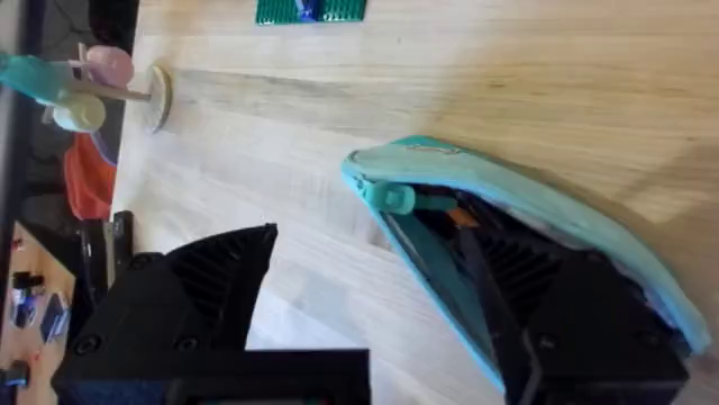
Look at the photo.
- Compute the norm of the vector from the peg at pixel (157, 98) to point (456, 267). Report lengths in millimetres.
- 542 millimetres
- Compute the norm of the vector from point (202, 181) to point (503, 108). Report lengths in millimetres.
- 393 millimetres
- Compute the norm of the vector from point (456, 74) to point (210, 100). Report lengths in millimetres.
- 342 millimetres
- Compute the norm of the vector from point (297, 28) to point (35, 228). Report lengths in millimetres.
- 1546 millimetres
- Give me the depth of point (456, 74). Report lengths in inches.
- 12.6 inches
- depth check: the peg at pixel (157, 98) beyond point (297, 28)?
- yes
